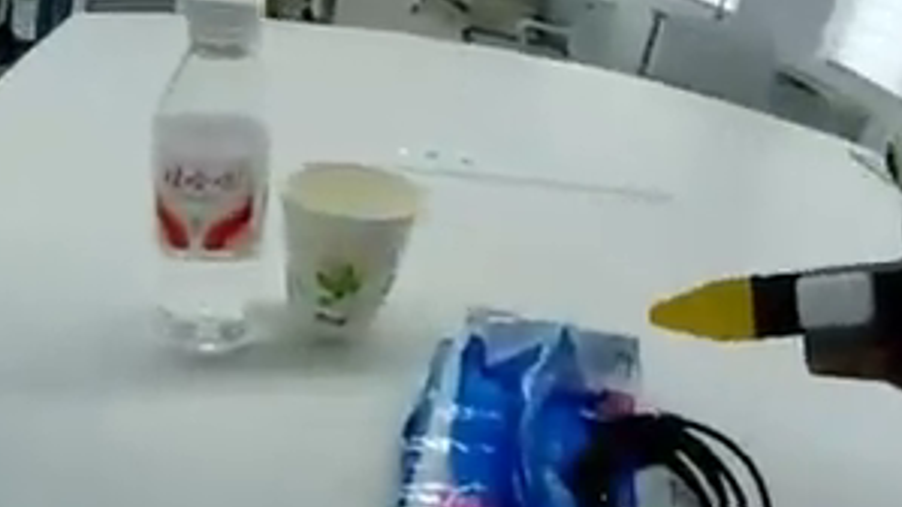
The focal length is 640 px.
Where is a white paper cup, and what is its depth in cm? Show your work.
Location: (351, 212)
Endpoints: (351, 164), (351, 330)
Apparent span = 330 - 164 = 166 px
Physical span: about 8.9 cm
Depth = focal length * physical span / apparent span = 640 * 8.9 / 166 = 34.3 cm
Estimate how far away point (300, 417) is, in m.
0.297
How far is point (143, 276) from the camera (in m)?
0.356
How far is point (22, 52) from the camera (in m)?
2.418
